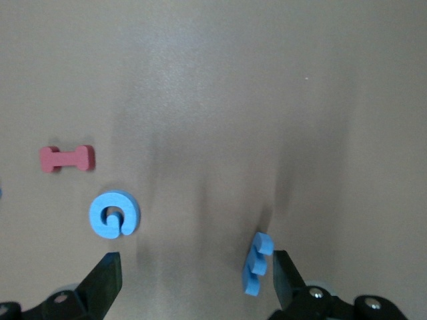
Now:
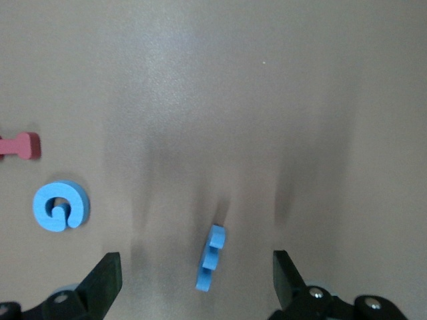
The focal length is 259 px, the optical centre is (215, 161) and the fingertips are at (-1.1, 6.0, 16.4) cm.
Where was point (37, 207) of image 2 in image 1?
[93, 215]
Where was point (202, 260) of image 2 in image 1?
[249, 265]
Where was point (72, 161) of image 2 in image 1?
[124, 171]
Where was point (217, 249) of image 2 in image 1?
[264, 255]
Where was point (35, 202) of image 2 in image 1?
[91, 211]
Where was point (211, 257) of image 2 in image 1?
[260, 263]
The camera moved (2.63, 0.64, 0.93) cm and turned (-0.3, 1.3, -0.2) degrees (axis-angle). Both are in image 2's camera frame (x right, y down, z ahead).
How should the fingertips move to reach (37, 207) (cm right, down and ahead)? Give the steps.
Same point in image 1: (93, 215)
Lens distortion: small
With the camera's turn undone = (93, 215) rotated by (0.3, -1.3, 0.2) degrees = (86, 214)
Shift in x = 86 − 37 = 49 px
Pixels from centre = 86 − 215 = -129 px
Depth = (focal length × move right − pixels from centre × move ahead) / shift = (259 × 2.63 − (-129) × 0.93) / 49 = (681.17 − (-119.97)) / 49 = 801.14 / 49 = 16.3 cm
Right of the camera = (x − centre x) × depth / focal length = (37 − 215) × 16.3 / 259 = -11.2 cm
Down from the camera = (y − centre y) × depth / focal length = (207 − 161) × 16.3 / 259 = 2.9 cm
From the fingertips = (right, down, depth) − fingertips = (-11.2, 2.9, 16.3) − (-1.1, 6.0, 16.4) = (-10.1, -3.1, -0.1) cm
Between the fingers? no
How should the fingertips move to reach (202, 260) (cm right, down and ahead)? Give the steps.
Same point in image 1: (249, 265)
Lens distortion: small
With the camera's turn undone = (249, 265) rotated by (0.3, -1.3, 0.2) degrees = (243, 263)
Shift in x = 243 − 202 = 41 px
Pixels from centre = 243 − 215 = 28 px
Depth = (focal length × move right − pixels from centre × move ahead) / shift = (259 × 2.63 − 28 × 0.93) / 41 = (681.17 − 26.04) / 41 = 655.13 / 41 = 16.0 cm
Right of the camera = (x − centre x) × depth / focal length = (202 − 215) × 16.0 / 259 = -0.8 cm
Down from the camera = (y − centre y) × depth / focal length = (260 − 161) × 16.0 / 259 = 6.1 cm
From the fingertips = (right, down, depth) − fingertips = (-0.8, 6.1, 16.0) − (-1.1, 6.0, 16.4) = (0.3, 0.1, -0.4) cm
Between the fingers? yes
